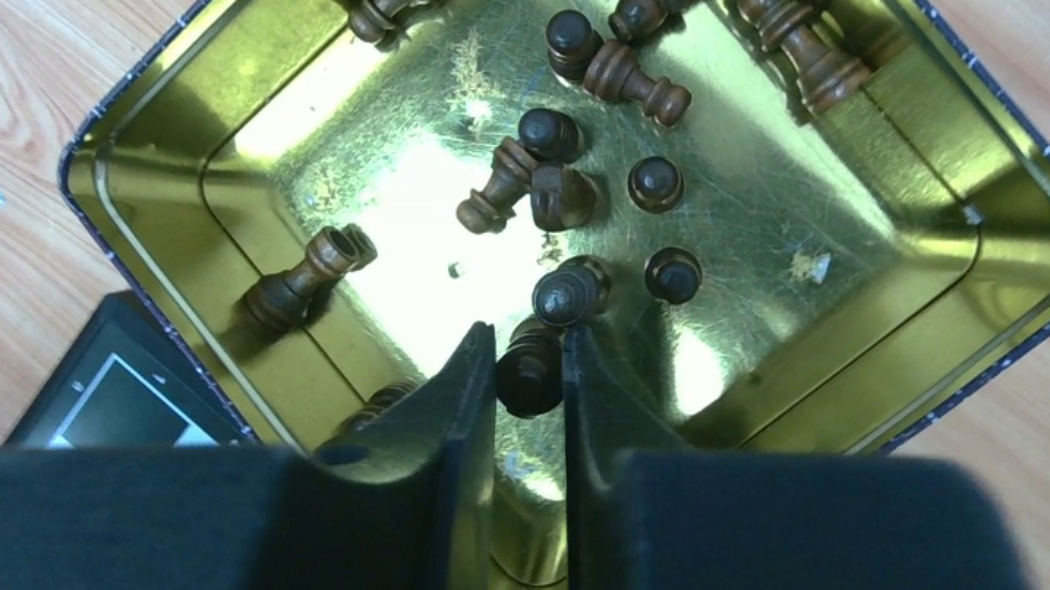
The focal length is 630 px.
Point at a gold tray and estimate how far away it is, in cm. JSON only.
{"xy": [899, 236], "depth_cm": 17.4}
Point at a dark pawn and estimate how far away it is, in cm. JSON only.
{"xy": [576, 41], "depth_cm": 15.5}
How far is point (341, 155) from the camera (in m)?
0.19
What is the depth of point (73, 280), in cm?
21.0
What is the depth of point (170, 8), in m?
0.20
